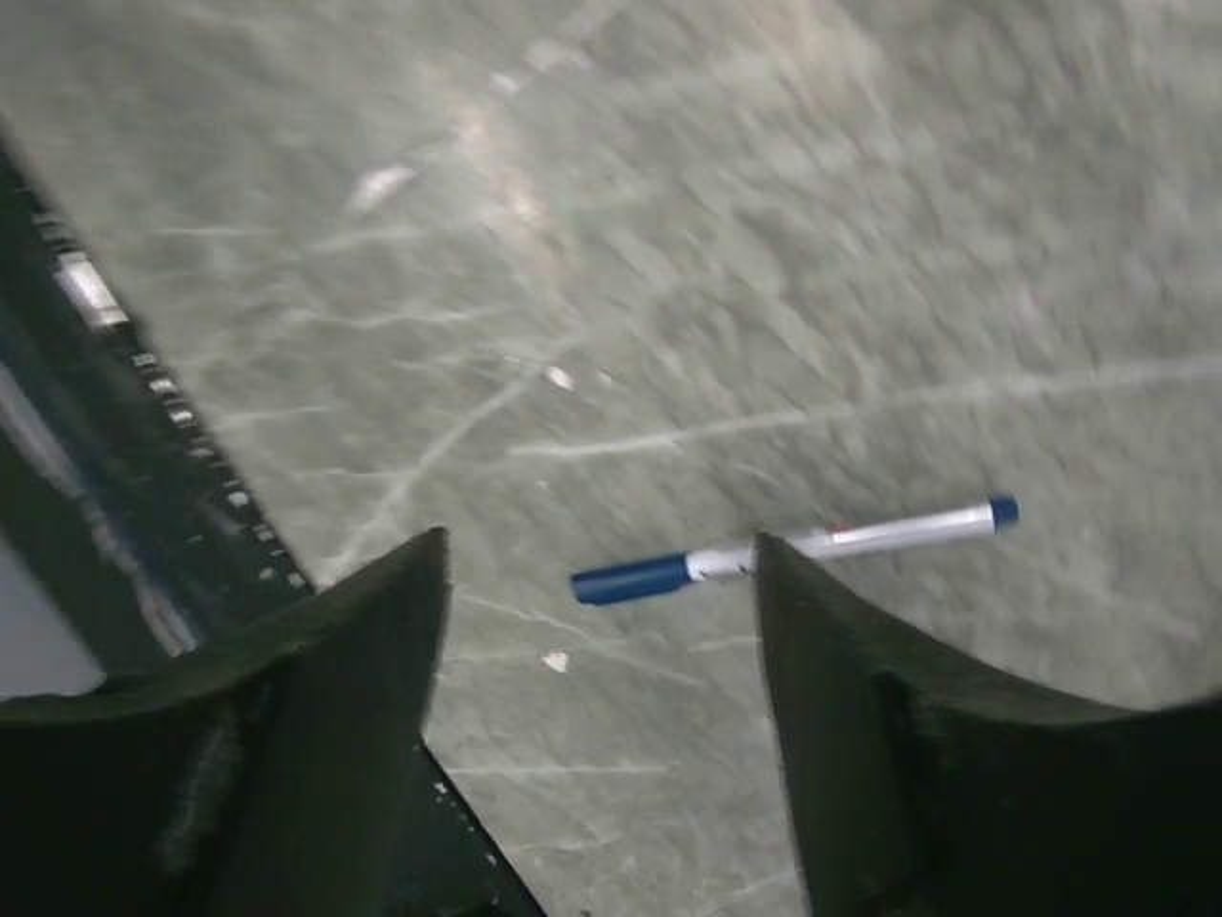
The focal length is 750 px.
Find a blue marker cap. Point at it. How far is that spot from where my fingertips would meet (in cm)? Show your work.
Where the fingertips would meet: pixel (598, 548), depth ≈ 14.9 cm
Blue marker cap: pixel (663, 574), depth ≈ 25.3 cm
Forward = object depth − fingertip depth = 25.3 − 14.9 = 10.4 cm
Right of the fingertips ≈ 1.8 cm
Down from the fingertips ≈ 2.2 cm
Straight-line distance = √(forward² + right² + down²) = √(10.4² + 1.8² + 2.2²) = 10.8 cm
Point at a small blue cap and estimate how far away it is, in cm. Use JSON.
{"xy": [1003, 505], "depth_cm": 22.7}
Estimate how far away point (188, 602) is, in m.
0.31
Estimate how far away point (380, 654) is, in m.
0.11
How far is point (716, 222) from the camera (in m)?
0.23
